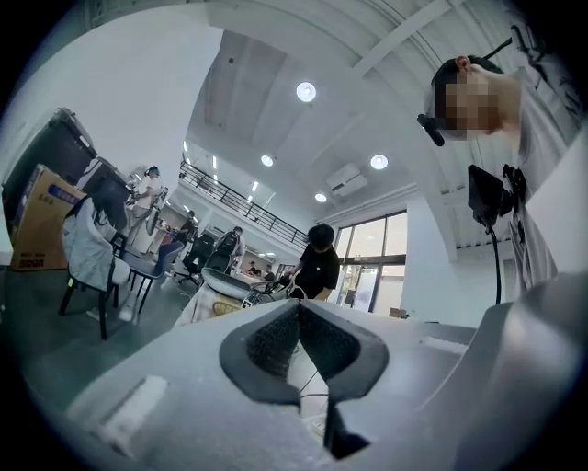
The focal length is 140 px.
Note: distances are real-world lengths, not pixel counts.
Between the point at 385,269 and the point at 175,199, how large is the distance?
8475 mm

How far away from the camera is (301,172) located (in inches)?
239.43

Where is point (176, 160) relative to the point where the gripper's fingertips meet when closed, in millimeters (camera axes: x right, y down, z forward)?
(-3079, -1901, 2534)

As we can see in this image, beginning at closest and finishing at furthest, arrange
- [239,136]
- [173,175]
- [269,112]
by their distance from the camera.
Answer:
[173,175]
[269,112]
[239,136]

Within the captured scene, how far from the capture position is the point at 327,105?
3.414m

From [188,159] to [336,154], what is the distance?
7022 mm

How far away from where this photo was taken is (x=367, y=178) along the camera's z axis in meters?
5.014

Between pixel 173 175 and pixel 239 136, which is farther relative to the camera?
pixel 239 136

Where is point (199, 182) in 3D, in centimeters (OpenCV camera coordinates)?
(-420.4, -217.1, 509.0)

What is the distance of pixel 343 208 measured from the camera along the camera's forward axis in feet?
20.652

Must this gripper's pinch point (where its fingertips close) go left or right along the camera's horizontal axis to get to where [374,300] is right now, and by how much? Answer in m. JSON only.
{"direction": "right", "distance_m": 2.341}

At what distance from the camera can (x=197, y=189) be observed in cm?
496.8

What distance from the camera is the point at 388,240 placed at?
4.338 meters

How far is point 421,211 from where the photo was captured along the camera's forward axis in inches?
133.92

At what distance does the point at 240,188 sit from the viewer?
646.8cm

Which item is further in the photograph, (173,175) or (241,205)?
(241,205)

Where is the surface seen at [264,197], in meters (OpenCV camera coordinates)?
(-1.678, -1.803, 6.816)

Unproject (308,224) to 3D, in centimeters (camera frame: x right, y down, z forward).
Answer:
(59.7, -48.0, 748.0)

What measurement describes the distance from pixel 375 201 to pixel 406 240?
1.915 metres

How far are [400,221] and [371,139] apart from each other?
297.8 cm

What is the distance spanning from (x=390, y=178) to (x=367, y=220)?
1.959 meters

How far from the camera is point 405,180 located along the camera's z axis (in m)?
4.213

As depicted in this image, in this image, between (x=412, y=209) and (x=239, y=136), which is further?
(x=239, y=136)

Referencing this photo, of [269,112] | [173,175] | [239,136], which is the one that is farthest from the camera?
[239,136]

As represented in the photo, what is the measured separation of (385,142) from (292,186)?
445.9 centimetres

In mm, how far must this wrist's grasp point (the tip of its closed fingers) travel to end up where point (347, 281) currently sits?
5428

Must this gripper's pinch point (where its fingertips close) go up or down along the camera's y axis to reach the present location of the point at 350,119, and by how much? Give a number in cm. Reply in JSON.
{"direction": "up", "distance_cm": 367.2}
